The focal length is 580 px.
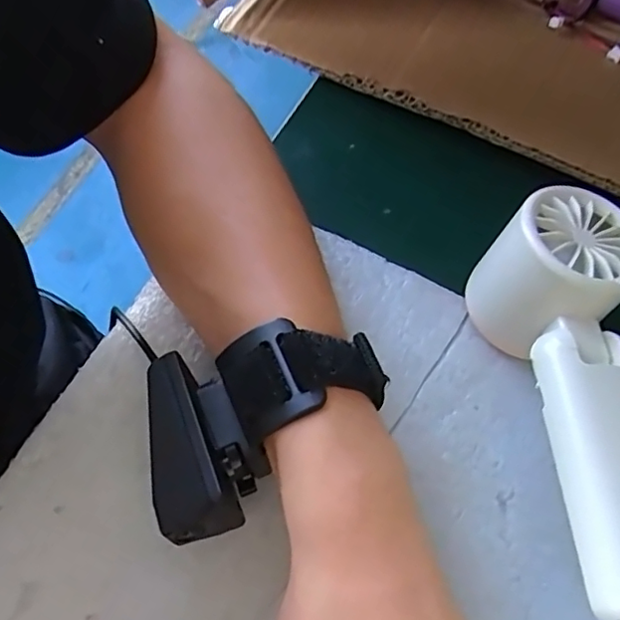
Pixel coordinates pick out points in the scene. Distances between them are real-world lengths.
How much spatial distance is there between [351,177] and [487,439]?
21.0 centimetres

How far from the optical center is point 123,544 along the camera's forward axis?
22.8cm

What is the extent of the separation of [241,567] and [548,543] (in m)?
0.126

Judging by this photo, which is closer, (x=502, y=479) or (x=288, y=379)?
(x=288, y=379)

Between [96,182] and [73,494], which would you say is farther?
[96,182]

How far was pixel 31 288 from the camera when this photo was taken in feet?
0.953

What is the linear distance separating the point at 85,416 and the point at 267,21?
9.69 inches

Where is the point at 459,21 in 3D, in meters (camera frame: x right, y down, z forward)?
(0.087, -0.166, 0.362)

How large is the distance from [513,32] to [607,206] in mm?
163

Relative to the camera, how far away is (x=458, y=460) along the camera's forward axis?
9.56 inches

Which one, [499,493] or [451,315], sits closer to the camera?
[499,493]

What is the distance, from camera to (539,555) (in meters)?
0.226

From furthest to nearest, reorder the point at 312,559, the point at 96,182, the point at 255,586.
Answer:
the point at 96,182
the point at 255,586
the point at 312,559

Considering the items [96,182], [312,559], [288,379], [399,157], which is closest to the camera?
[312,559]

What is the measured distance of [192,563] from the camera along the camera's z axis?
225mm

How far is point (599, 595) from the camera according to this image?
17.8cm

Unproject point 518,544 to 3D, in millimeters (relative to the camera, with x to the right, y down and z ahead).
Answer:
(86, 97, 229)

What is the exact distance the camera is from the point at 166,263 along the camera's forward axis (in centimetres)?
24.9

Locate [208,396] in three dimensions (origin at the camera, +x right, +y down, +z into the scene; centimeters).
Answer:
(-3.8, 3.3, 21.5)

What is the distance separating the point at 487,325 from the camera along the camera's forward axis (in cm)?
26.7

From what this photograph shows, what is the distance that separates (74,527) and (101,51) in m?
0.189

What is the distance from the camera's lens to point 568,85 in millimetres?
342

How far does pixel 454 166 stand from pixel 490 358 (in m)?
0.131
